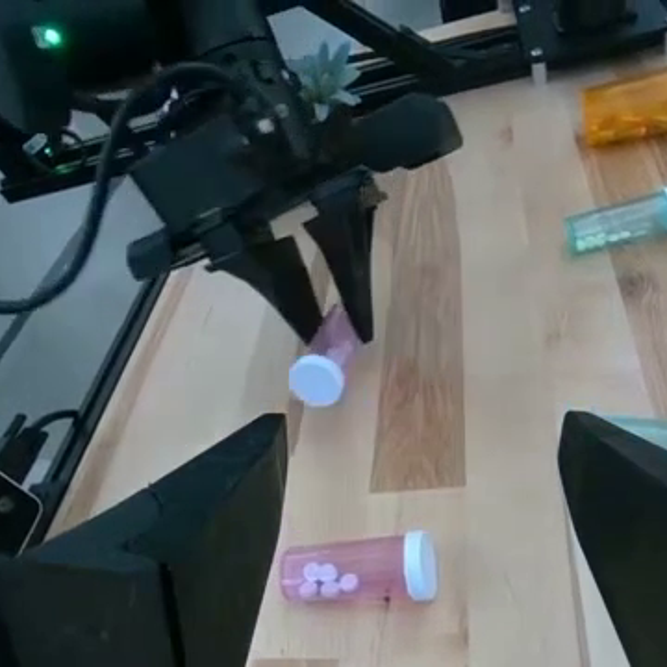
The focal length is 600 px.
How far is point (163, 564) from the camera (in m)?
0.06
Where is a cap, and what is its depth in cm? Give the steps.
Location: (419, 543)
Opposite edges: (420, 530), (420, 601)
Span in pixels = 601 − 530 = 71 px
True span ≈ 2.7 cm
Depth = focal length × true span ÷ span in pixels = 600 × 2.7 ÷ 71 = 22.8 cm
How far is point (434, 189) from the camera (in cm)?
45.0
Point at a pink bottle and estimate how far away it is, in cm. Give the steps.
Location: (382, 567)
Opposite edges: (358, 541), (358, 599)
Span in pixels = 599 − 541 = 58 px
True span ≈ 2.4 cm
Depth = focal length × true span ÷ span in pixels = 600 × 2.4 ÷ 58 = 24.8 cm
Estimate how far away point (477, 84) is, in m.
0.54
